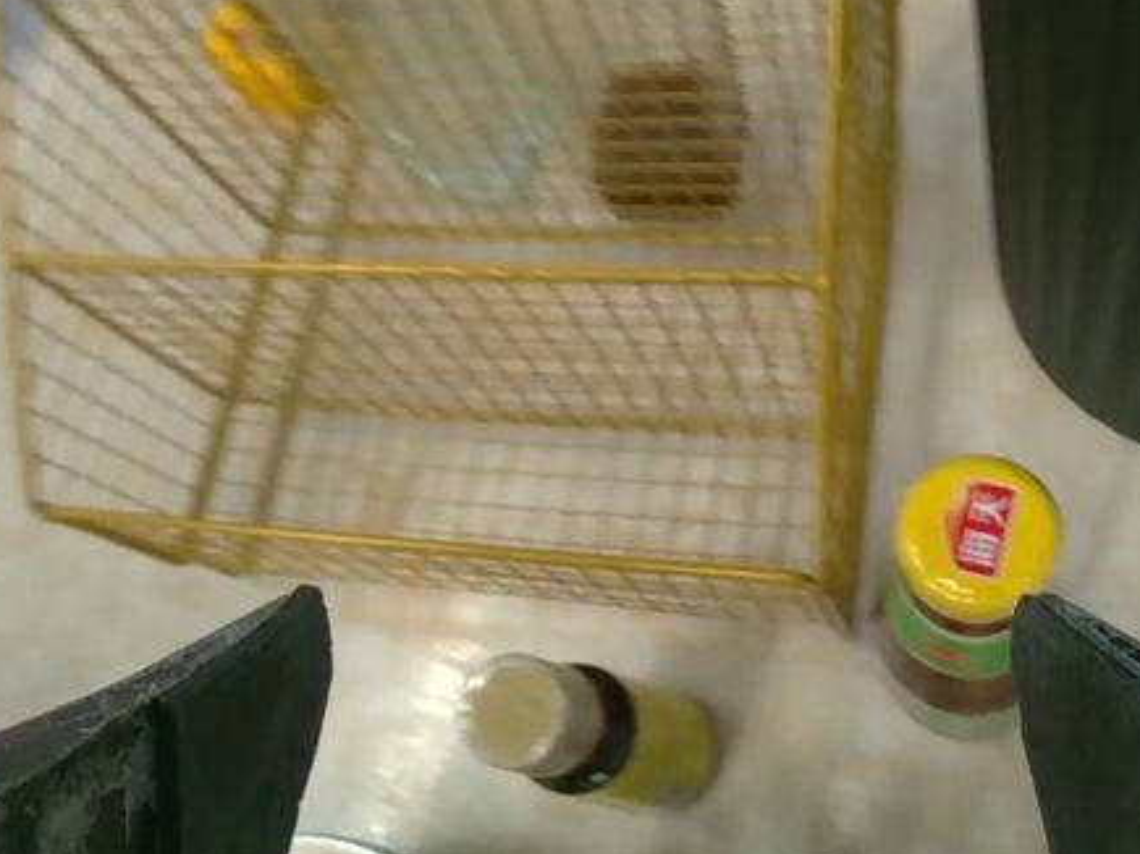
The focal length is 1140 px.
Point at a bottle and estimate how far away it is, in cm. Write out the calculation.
Pixel: (601, 737)
Endpoints: (574, 794), (604, 672)
Size in the image = √((604 - 574)² + (794 - 672)²) = 126 px
Physical size ≈ 3.4 cm
Distance = focal length × physical size / size in the image = 1140 × 3.4 / 126 = 30.8 cm
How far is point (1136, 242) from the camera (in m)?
0.276
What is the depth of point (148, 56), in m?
0.576
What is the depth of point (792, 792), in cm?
40.2
